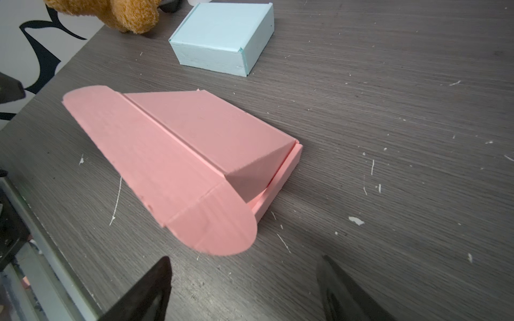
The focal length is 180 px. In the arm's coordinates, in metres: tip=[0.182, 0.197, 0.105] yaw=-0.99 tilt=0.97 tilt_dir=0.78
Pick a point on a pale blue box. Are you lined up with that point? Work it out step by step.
Pale blue box: pixel (220, 38)
Going straight down, the gripper lands at: (271, 262)
Gap right in the image ~ -0.049 m
Gap up in the image ~ 0.287 m
Image right, in the arm's axes = (cos(yaw), sin(yaw)) = (cos(-0.99), sin(-0.99)) = (0.549, -0.836)
Image up, in the arm's axes = (-sin(yaw), cos(yaw)) = (0.836, 0.549)
Move = gap right * image right + gap up * image up = -0.049 * (0.549, -0.836) + 0.287 * (0.836, 0.549) = (0.213, 0.199) m
Target = tip + move = (0.182, 0.197) + (0.213, 0.199) = (0.395, 0.396) m
Distance to move = sqrt(0.213**2 + 0.199**2) = 0.291 m
Lined up (within 0.02 m)? 0.291 >= 0.02, so no
